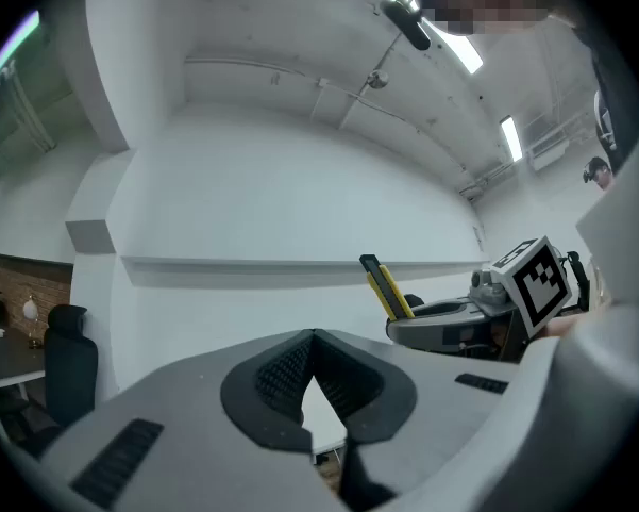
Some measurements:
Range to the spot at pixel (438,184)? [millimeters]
From the lens, the spot at pixel (438,184) is about 1982 mm away.
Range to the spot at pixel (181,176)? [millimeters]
From the lens, the spot at pixel (181,176) is about 720 mm away.
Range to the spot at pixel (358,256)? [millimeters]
From the lens, the spot at pixel (358,256) is about 1022 mm away.
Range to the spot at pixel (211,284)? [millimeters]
From the lens, the spot at pixel (211,284) is about 789 mm away.
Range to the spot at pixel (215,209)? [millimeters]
From the lens, the spot at pixel (215,209) is about 760 mm away.
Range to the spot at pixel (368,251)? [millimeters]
From the lens, the spot at pixel (368,251) is about 1063 mm away.
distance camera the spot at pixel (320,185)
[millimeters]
Seen from the camera, the spot at pixel (320,185) lies at a depth of 1074 mm.
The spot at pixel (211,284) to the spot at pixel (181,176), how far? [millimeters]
Going straight from the spot at pixel (211,284) to the spot at pixel (181,176) covers 694 mm.
